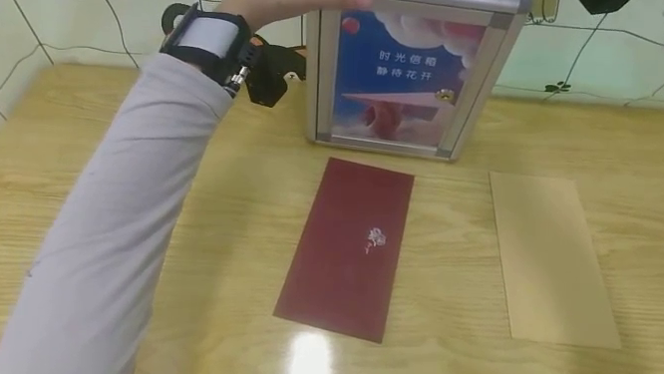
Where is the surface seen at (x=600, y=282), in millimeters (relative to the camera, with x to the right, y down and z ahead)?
(289, 113, 516)

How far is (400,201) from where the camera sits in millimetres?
562

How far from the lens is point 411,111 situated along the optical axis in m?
0.523

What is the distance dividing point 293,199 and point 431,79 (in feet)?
0.720

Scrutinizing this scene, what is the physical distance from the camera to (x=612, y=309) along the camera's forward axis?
500 mm

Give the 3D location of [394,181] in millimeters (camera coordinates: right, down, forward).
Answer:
(77, -9, 577)

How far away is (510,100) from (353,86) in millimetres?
305

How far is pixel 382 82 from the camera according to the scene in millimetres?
486

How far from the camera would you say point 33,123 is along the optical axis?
1.991ft

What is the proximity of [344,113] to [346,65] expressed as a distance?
0.272ft

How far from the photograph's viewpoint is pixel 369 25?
42.4 centimetres

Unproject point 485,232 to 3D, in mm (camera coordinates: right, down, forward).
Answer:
(176, 56, 545)

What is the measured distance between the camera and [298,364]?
18.03 inches

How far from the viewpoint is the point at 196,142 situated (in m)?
0.320

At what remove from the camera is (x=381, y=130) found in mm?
561

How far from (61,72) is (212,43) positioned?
0.454m

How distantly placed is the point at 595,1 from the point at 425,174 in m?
0.330
